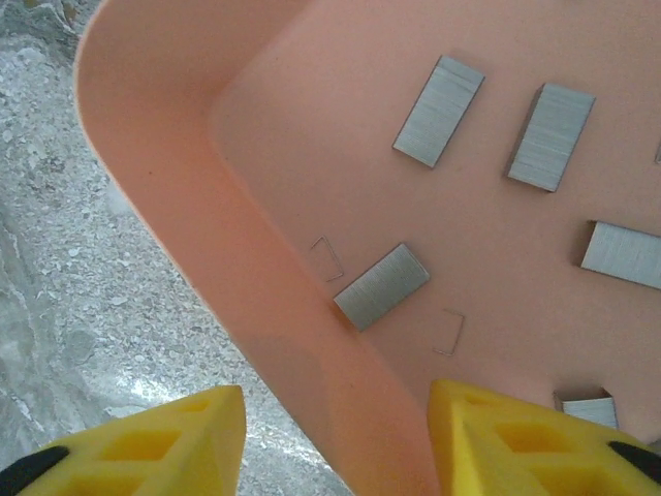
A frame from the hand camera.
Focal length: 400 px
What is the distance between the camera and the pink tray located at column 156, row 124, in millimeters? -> 98
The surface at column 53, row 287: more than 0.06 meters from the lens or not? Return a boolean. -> true
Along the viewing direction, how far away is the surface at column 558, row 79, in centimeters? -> 10.3
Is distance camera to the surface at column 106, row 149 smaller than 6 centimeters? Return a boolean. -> false
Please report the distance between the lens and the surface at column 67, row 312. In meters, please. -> 0.138
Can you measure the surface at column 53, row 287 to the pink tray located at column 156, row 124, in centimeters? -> 8.0
